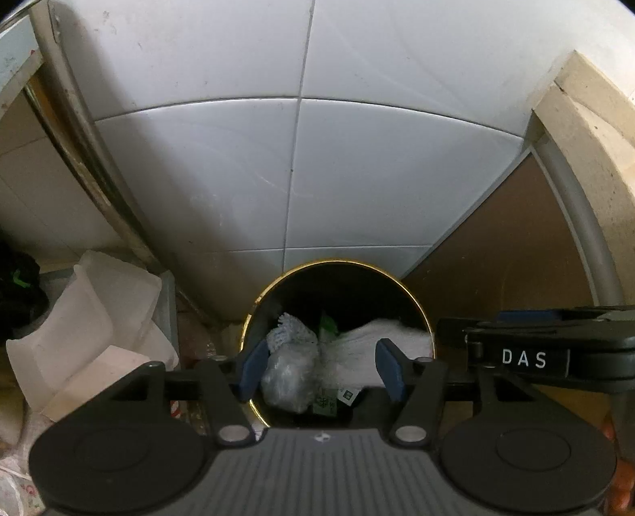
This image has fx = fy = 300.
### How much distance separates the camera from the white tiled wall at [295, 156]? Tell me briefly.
Looks like 24.7 cm.

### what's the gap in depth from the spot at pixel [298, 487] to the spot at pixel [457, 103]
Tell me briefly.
Just about 15.4 cm.

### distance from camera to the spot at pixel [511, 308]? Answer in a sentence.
The camera is 26.5 cm from the spot at pixel [511, 308].

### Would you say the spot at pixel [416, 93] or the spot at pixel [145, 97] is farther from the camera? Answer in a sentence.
The spot at pixel [416, 93] is the more distant one.

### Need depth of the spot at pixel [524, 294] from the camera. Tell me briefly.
24.6 cm.

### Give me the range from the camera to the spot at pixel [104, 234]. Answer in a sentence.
It's 29.6 cm away.

